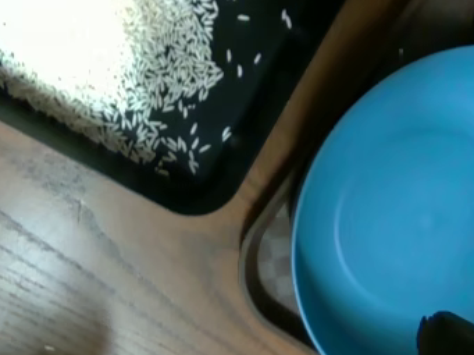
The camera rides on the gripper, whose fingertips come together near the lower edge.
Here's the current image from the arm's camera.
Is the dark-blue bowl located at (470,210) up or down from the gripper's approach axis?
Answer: down
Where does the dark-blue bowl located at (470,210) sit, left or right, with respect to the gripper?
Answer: right
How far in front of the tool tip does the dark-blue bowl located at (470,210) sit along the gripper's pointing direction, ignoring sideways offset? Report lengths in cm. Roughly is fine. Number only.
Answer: 18
